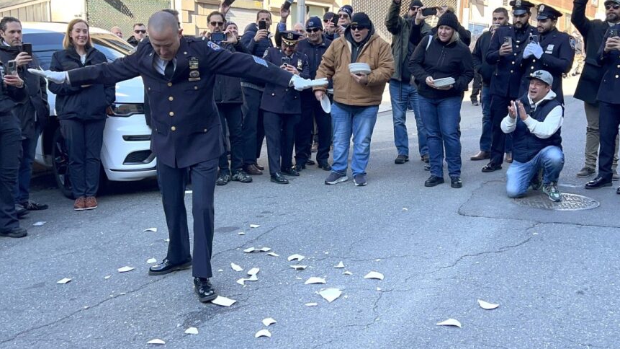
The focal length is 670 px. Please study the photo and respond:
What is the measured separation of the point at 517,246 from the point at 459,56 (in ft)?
9.74

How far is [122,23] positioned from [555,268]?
13.2m

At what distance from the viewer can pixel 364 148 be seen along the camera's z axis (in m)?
7.82

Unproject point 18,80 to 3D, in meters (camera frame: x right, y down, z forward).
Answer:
(-2.55, -0.82, 5.85)

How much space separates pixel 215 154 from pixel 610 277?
9.33ft

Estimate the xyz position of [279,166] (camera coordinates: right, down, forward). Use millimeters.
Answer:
(-366, -102, 8122)

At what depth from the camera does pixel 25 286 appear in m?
4.77

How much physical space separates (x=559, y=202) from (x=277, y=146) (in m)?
3.29

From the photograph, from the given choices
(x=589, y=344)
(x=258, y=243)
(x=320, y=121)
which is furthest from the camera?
(x=320, y=121)

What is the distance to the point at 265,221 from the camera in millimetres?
6331

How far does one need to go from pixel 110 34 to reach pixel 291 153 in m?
2.99

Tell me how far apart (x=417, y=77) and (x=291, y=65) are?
5.25ft

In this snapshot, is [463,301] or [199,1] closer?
[463,301]

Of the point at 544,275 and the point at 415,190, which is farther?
the point at 415,190

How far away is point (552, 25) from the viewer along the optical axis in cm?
779

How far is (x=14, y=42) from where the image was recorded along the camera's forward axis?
6491mm

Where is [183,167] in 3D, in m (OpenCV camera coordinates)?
(-0.85, -0.05, 4.51)

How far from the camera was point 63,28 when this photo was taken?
27.3ft

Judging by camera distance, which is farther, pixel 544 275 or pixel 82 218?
pixel 82 218

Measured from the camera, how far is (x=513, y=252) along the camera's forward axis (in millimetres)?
5212

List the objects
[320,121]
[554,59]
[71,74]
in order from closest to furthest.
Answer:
1. [71,74]
2. [554,59]
3. [320,121]

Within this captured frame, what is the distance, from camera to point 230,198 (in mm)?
7259

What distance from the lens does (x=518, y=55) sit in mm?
8066
